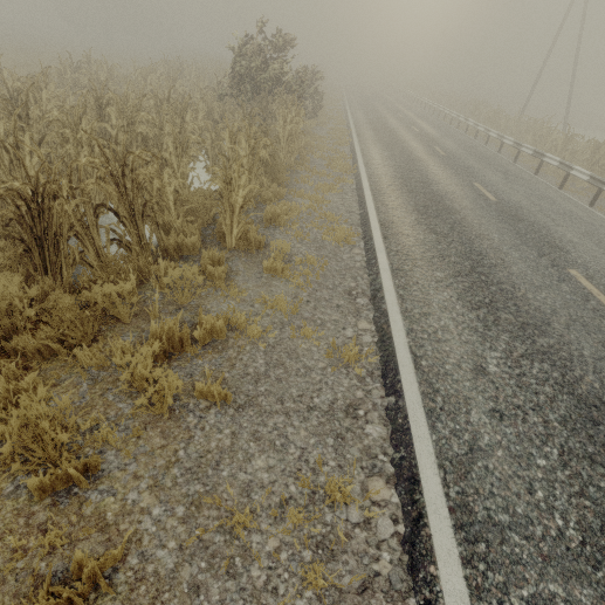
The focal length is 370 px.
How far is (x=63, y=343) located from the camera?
4.24 metres

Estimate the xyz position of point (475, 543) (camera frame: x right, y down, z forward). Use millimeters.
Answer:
(1275, 1777, 2810)

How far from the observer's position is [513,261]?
7.13 m

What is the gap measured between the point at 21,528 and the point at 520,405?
14.8 feet

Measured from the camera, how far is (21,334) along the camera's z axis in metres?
4.13

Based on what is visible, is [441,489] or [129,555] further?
[441,489]

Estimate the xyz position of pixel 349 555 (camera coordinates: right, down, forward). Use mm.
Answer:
(339, 1848, 2767)

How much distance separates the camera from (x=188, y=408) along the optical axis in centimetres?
361

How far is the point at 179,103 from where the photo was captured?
33.5 ft

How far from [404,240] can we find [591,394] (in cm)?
408

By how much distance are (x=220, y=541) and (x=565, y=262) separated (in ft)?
25.7

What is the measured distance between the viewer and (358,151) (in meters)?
14.2

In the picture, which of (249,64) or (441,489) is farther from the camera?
(249,64)

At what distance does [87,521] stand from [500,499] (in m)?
3.20

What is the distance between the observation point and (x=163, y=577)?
248 cm

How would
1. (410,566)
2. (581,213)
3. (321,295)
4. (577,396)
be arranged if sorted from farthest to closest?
(581,213) > (321,295) > (577,396) > (410,566)

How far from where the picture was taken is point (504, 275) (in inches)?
259

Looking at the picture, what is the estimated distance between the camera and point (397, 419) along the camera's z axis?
3.78 metres

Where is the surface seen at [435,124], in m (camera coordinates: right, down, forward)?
(8.74, -11.72, 24.72)

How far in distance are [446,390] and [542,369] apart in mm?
1399

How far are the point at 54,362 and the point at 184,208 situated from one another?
327 cm

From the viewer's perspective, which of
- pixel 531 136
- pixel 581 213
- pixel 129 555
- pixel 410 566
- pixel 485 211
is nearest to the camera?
pixel 129 555

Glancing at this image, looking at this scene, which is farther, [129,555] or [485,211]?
[485,211]
